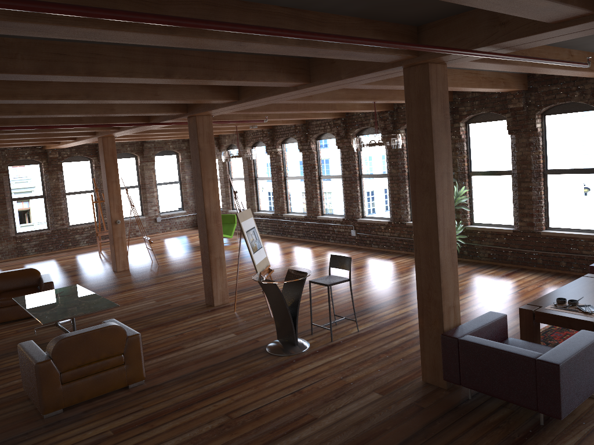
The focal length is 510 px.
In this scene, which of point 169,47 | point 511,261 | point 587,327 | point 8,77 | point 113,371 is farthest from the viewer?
point 511,261

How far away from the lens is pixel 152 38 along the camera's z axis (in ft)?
10.2

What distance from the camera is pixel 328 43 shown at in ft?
12.7

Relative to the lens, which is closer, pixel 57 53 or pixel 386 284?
pixel 57 53

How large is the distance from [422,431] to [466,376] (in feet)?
2.21

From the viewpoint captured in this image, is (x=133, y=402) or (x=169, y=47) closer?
(x=169, y=47)

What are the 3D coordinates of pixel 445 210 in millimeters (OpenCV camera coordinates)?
(1402, 112, 4843)

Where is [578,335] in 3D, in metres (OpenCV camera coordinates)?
(2.44, 1.18, 4.46)

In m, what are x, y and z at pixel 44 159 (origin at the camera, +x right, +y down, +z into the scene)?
(-7.45, -1.17, 15.15)

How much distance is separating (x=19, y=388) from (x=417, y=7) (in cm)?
568

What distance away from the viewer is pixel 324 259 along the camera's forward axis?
446 inches

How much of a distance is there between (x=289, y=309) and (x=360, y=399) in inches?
60.2

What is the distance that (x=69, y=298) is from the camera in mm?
7378

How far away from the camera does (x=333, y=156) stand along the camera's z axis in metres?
13.0

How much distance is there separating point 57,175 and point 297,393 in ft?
42.2

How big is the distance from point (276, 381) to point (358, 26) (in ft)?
11.9

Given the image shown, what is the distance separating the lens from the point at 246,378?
5.54m

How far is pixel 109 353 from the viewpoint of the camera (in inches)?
211

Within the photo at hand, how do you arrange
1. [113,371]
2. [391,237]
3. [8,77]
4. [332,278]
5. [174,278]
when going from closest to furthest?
1. [8,77]
2. [113,371]
3. [332,278]
4. [174,278]
5. [391,237]

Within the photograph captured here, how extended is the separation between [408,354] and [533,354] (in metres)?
1.86

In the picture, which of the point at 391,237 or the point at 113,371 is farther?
the point at 391,237

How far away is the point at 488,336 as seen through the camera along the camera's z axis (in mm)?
4926

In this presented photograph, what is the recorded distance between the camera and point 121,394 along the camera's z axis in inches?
211
